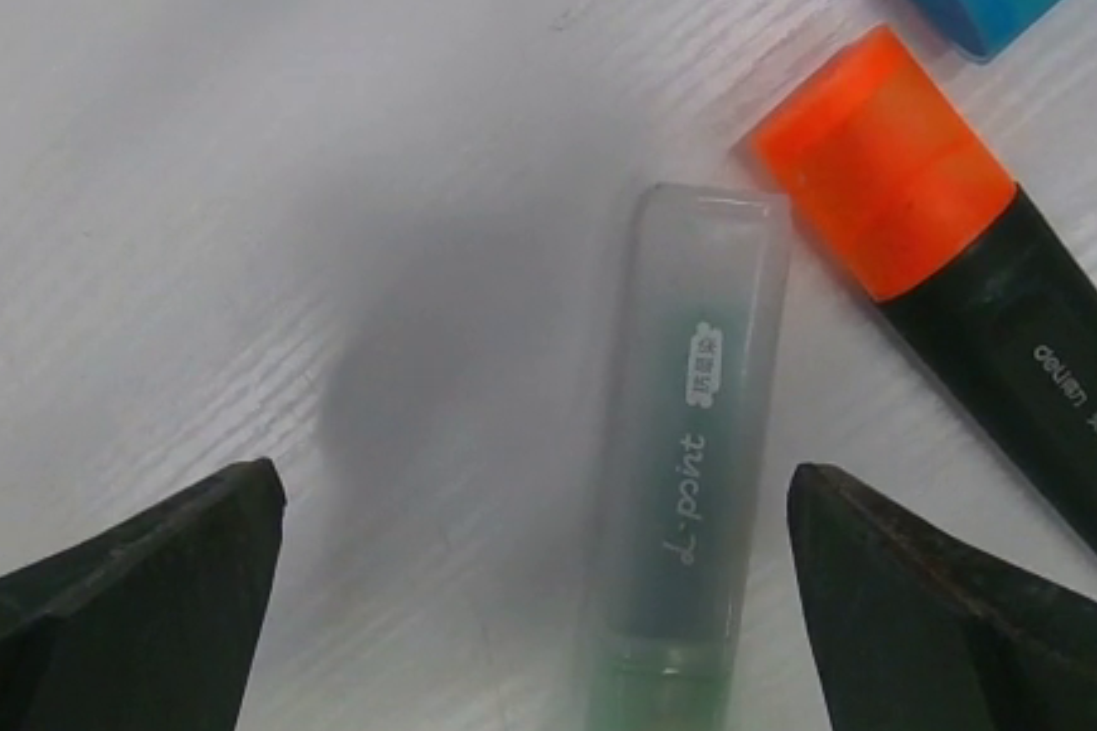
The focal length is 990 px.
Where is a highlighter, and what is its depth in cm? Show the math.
Location: (893, 180)
Opposite edges: (944, 382), (1081, 271)
Apparent span = sqrt((1081 - 944)**2 + (382 - 271)**2) = 176 px
Physical span ~ 2.6 cm
Depth = focal length * physical span / apparent span = 990 * 2.6 / 176 = 14.6 cm
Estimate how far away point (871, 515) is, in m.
0.12
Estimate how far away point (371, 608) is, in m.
0.17
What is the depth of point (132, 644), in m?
0.10
